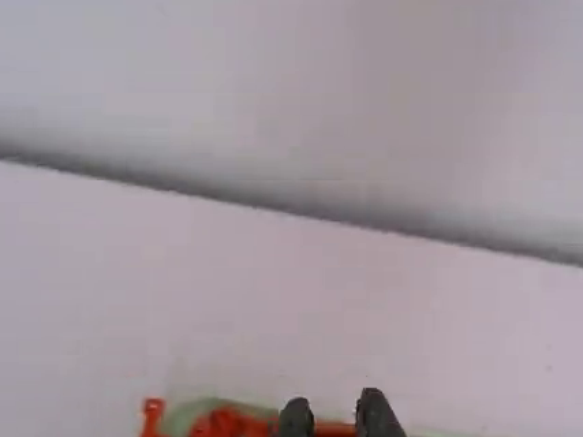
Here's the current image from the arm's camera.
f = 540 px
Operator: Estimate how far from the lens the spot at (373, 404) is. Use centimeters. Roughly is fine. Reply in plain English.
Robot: The depth of the spot at (373, 404) is 9 cm.
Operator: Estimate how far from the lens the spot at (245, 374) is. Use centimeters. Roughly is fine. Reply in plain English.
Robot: The depth of the spot at (245, 374) is 28 cm.
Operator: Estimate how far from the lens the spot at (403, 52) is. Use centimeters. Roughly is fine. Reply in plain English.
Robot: The depth of the spot at (403, 52) is 25 cm.
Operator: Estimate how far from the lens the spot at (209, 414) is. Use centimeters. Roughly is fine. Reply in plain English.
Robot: The depth of the spot at (209, 414) is 26 cm.
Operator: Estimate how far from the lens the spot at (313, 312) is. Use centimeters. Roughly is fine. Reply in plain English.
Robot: The depth of the spot at (313, 312) is 30 cm.
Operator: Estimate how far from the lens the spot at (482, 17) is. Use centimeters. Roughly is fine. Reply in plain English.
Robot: The depth of the spot at (482, 17) is 22 cm.
